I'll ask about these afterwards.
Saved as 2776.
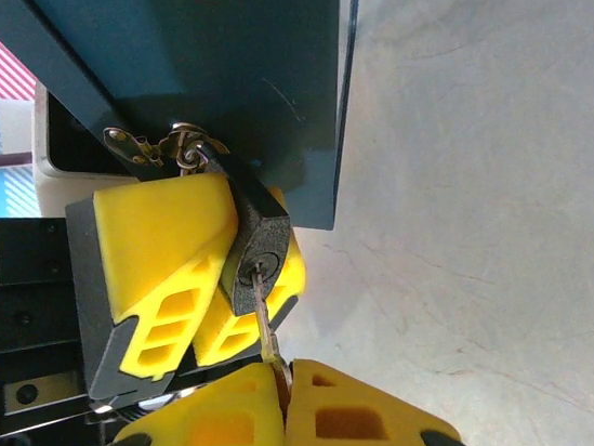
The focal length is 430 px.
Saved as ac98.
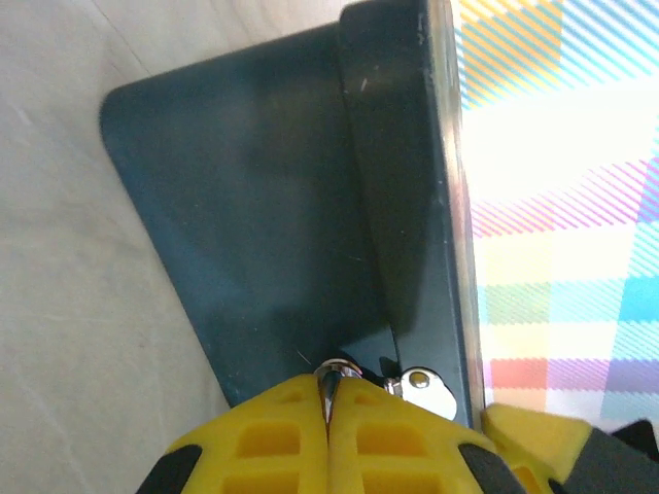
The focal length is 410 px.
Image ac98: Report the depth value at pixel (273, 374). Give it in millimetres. 110
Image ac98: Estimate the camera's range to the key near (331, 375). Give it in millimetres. 92
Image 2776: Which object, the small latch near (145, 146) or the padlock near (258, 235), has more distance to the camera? small latch
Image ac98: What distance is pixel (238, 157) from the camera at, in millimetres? 81
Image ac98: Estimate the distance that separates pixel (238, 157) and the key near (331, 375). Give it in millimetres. 52
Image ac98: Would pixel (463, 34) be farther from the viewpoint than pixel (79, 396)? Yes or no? Yes
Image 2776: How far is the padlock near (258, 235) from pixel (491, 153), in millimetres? 110
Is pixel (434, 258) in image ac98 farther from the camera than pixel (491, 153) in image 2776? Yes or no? No
